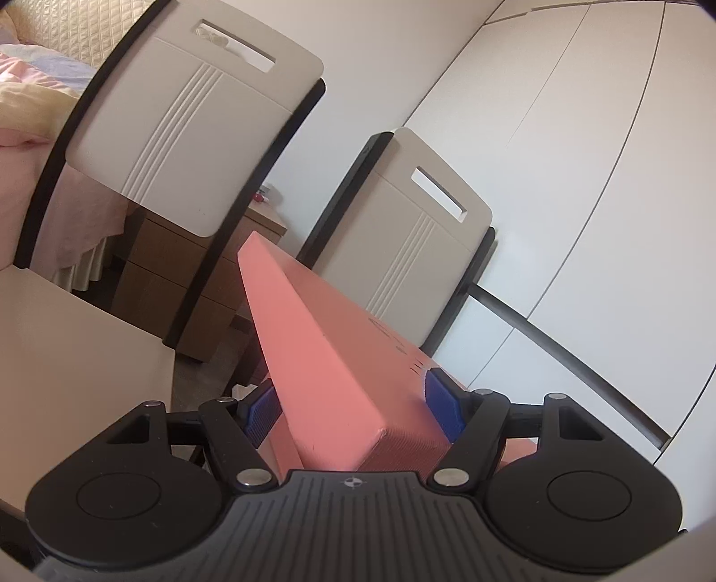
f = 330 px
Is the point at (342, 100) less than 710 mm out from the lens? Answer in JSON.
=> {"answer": false}
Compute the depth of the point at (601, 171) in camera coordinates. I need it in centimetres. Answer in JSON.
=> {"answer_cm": 50.1}
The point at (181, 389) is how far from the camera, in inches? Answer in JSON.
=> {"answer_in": 37.2}
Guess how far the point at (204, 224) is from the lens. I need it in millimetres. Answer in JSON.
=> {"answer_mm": 445}
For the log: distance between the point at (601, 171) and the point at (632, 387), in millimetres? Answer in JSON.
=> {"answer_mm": 426}
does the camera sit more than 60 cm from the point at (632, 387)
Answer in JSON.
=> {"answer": false}
